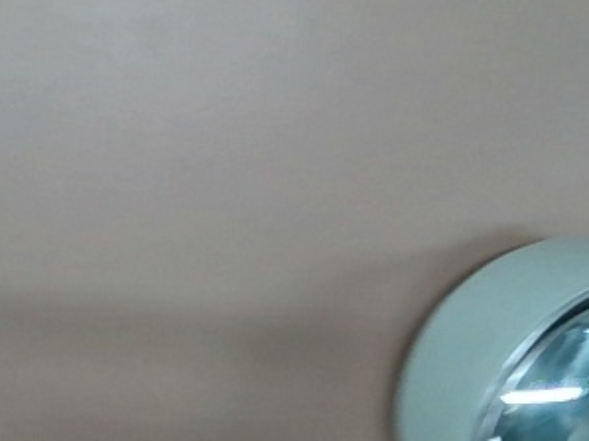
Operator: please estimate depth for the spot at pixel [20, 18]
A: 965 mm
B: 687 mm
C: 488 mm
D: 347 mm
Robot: C
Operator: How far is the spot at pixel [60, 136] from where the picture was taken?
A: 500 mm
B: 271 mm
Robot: A
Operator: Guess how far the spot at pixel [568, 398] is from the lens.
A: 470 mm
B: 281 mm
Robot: A
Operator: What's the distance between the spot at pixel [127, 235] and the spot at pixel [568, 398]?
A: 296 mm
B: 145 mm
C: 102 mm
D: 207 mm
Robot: A
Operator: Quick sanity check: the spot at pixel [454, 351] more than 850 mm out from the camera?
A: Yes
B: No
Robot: B
